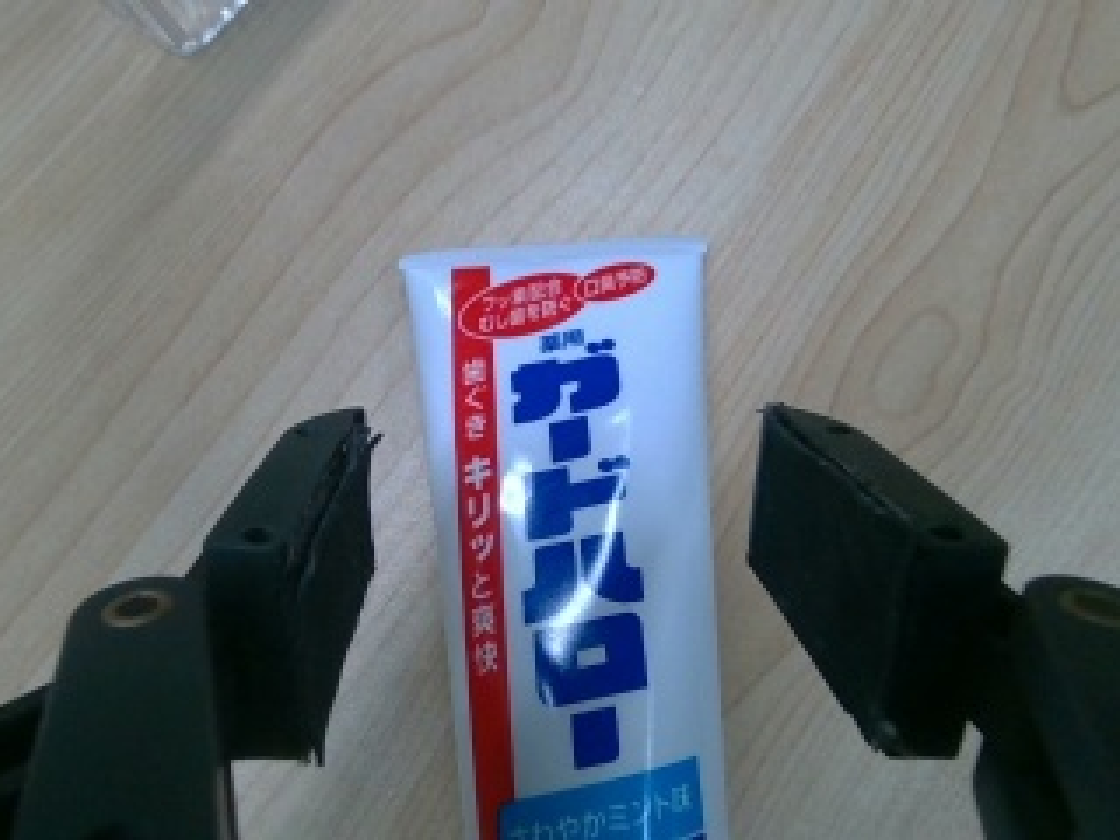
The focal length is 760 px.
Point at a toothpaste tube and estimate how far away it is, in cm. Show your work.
Location: (558, 327)
Edge pixels: (441, 548), (710, 536)
Apparent span = √((710 − 441)² + (548 − 536)²) = 269 px
Real span ≈ 4.7 cm
Depth = focal length × real span / apparent span = 760 × 4.7 / 269 = 13.3 cm
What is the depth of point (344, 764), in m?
0.147
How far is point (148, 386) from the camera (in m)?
0.162
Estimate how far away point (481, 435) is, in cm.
13.5
